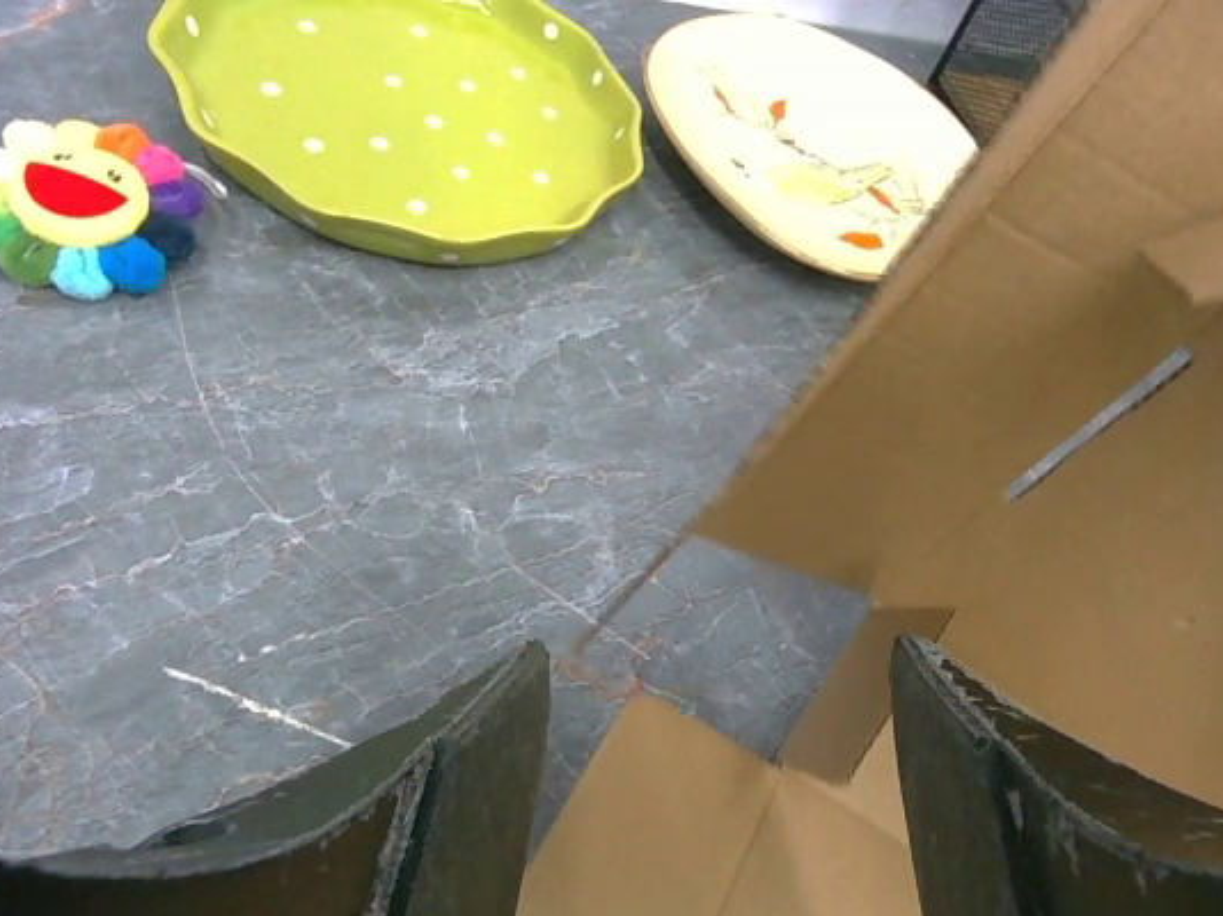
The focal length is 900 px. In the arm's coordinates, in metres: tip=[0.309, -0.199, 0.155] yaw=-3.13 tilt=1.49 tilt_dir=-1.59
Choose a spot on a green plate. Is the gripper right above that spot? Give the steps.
Green plate: at (429, 131)
Spot straight below the gripper: (561, 875)
Error right in the picture ≈ -0.093 m
Error up in the picture ≈ 0.297 m
Picture right, in the arm's axes = (cos(yaw), sin(yaw)) = (cos(-3.13), sin(-3.13)) = (-1.000, -0.012)
Picture up, in the arm's axes = (-sin(yaw), cos(yaw)) = (0.012, -1.000)
Move = error right · picture right + error up · picture up = -0.093 · (-1.000, -0.012) + 0.297 · (0.012, -1.000) = (0.097, -0.296) m
New position = tip + move = (0.309, -0.199) + (0.097, -0.296) = (0.406, -0.495) m
Length of the move = √(0.097² + (-0.296)²) = 0.311 m
Lined up (within 0.02 m)? 0.311 ≥ 0.02, so no
